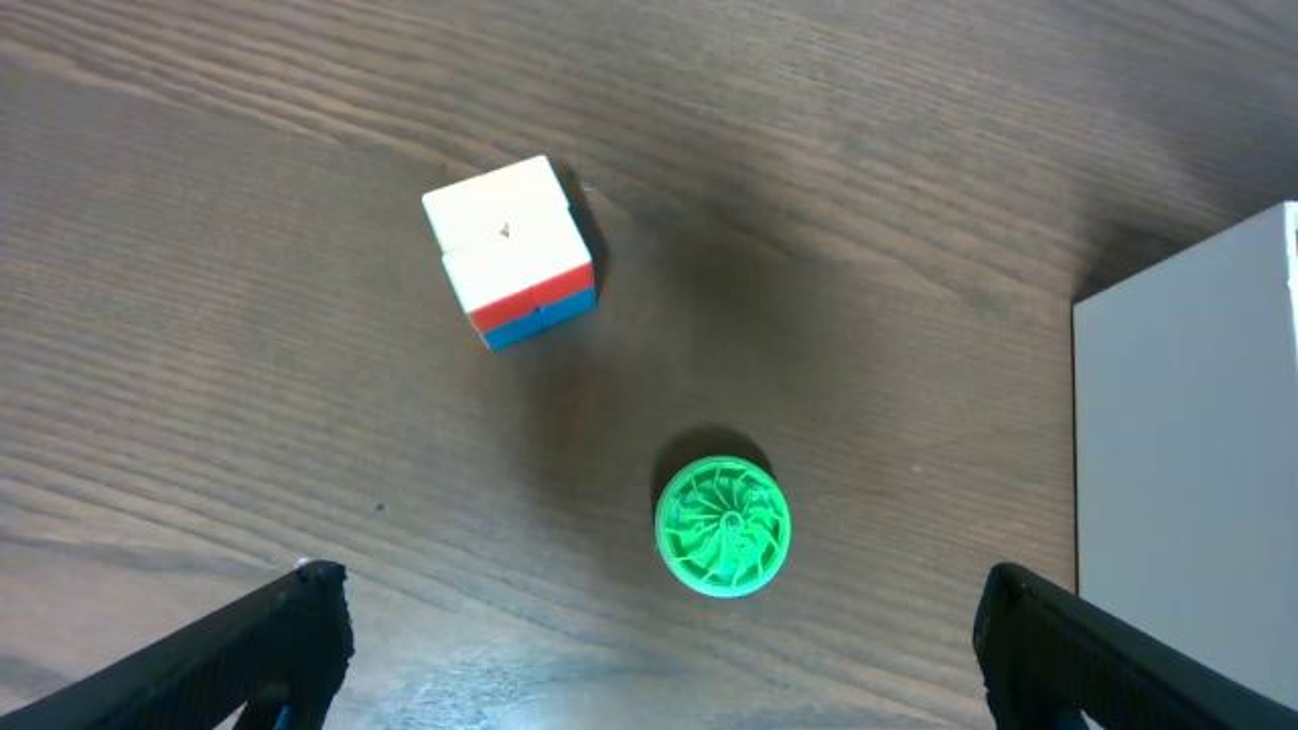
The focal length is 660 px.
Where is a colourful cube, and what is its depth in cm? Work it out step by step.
Position in the image: (516, 254)
Edges: (481, 175), (544, 326)
Size in pixels = sqrt((544 - 481)**2 + (326 - 175)**2) = 164 px
Actual size ~ 6.3 cm
Distance from the camera = focal length * actual size / size in pixels = 660 * 6.3 / 164 = 25.4 cm
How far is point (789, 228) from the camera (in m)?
0.310
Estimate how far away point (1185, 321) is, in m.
0.246
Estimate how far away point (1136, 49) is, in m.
0.360
